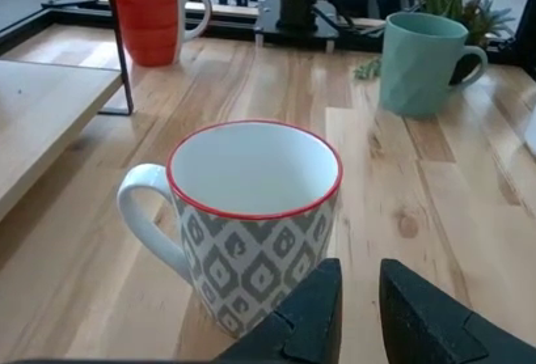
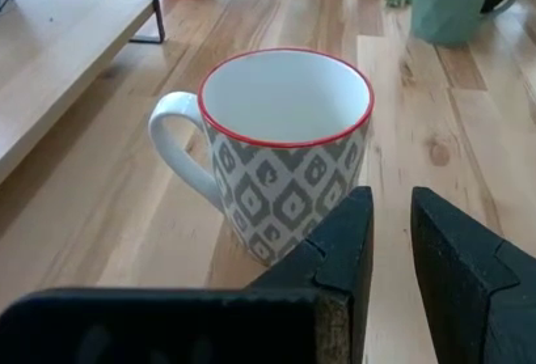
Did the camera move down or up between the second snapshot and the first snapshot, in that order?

Up

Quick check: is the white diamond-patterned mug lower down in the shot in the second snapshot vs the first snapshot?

No

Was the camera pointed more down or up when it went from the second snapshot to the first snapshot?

Up

